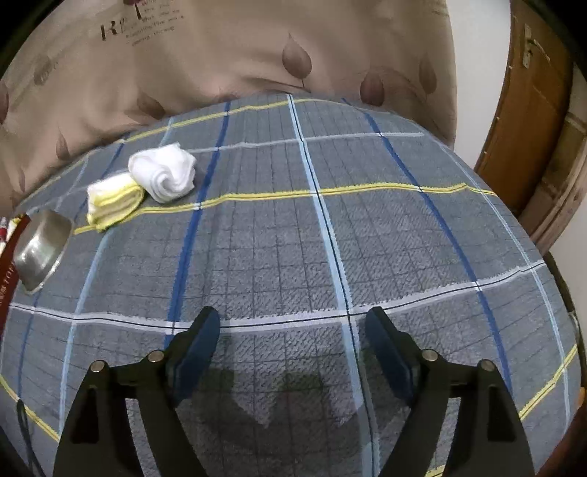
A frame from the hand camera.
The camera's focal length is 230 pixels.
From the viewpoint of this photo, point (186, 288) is 5.3 inches away.
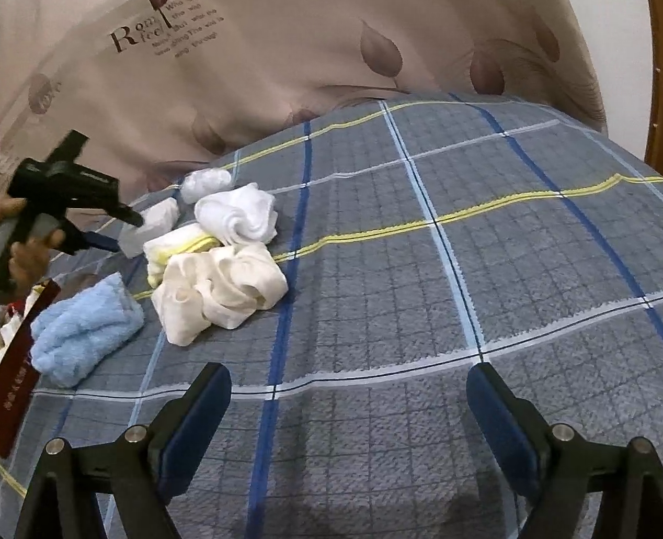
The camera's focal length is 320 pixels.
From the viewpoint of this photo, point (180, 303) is 7.0 inches away.
